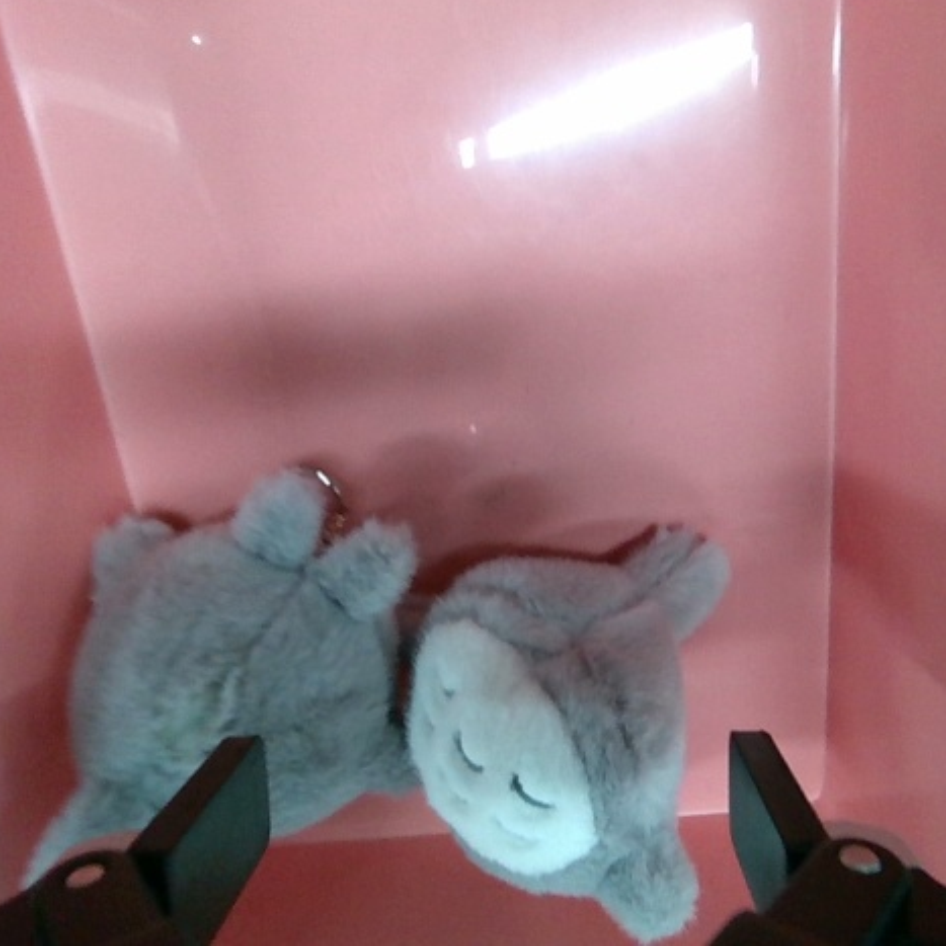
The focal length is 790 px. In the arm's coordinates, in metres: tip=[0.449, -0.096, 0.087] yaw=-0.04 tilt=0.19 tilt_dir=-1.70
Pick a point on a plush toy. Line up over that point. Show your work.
Plush toy: pixel (547, 701)
Going straight down, the gripper lands at: (509, 643)
Gap right in the image ≈ 0.010 m
Gap up in the image ≈ -0.010 m
Image right, in the arm's axes = (cos(yaw), sin(yaw)) = (cos(-0.04), sin(-0.04)) = (0.999, -0.040)
Image up, in the arm's axes = (-sin(yaw), cos(yaw)) = (0.040, 0.999)
Move = gap right × image right + gap up × image up = 0.010 × (0.999, -0.040) + (-0.010) × (0.040, 0.999) = (0.010, -0.010) m
Target = tip + move = (0.449, -0.096) + (0.010, -0.010) = (0.459, -0.106) m
Distance to move = √(0.010² + (-0.010)²) = 0.014 m
Lined up before moving (within 0.02 m)? 0.014 < 0.02, so yes
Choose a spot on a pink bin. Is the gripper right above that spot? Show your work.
Pink bin: pixel (736, 256)
Going straight down, the gripper lands at: (509, 643)
Gap right in the image ≈ 0.063 m
Gap up in the image ≈ 0.095 m
Image right, in the arm's axes = (cos(yaw), sin(yaw)) = (cos(-0.04), sin(-0.04)) = (0.999, -0.040)
Image up, in the arm's axes = (-sin(yaw), cos(yaw)) = (0.040, 0.999)
Move = gap right × image right + gap up × image up = 0.063 × (0.999, -0.040) + 0.095 × (0.040, 0.999) = (0.067, 0.092) m
Target = tip + move = (0.449, -0.096) + (0.067, 0.092) = (0.516, -0.004) m
Distance to move = √(0.067² + 0.092²) = 0.114 m
Lined up (within 0.02 m)? 0.114 ≥ 0.02, so no
